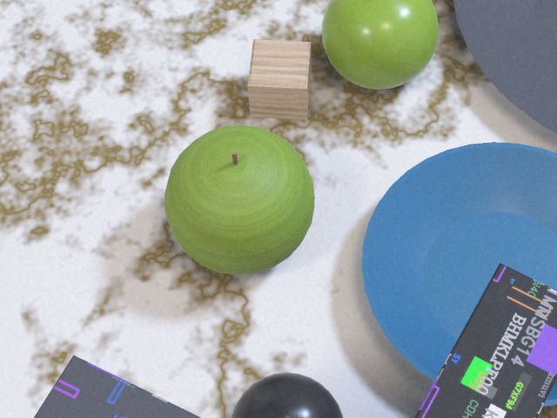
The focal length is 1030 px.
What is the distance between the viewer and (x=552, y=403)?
1.678 ft

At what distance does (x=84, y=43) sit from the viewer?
0.663 metres

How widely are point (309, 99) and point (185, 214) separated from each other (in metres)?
0.145

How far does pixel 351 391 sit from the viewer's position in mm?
543

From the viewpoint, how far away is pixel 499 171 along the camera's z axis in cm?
58.9

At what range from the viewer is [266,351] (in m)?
0.555

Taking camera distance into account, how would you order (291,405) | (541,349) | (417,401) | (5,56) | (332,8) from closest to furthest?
(541,349), (291,405), (417,401), (332,8), (5,56)

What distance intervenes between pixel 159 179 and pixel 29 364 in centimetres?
13.2

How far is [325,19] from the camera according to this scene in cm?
61.0

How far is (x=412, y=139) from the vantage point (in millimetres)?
620

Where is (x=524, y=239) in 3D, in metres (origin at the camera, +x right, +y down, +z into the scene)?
(0.139, 0.017, 0.580)

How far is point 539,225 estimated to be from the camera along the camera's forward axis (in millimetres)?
584

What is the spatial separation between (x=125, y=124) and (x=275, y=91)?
9.7cm

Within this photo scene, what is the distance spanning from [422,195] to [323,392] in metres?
0.143

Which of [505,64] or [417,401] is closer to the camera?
[417,401]

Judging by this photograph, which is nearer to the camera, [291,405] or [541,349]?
[541,349]

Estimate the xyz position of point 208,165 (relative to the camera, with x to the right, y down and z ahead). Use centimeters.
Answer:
(-3.6, -2.2, 52.8)

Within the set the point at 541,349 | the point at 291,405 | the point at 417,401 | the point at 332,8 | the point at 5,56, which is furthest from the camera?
the point at 5,56

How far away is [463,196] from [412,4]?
0.114 m

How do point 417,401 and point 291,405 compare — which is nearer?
point 291,405

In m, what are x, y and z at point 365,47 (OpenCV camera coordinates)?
(0.050, -0.093, 0.590)

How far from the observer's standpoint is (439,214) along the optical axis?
1.919 feet

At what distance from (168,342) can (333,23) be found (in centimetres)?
20.8
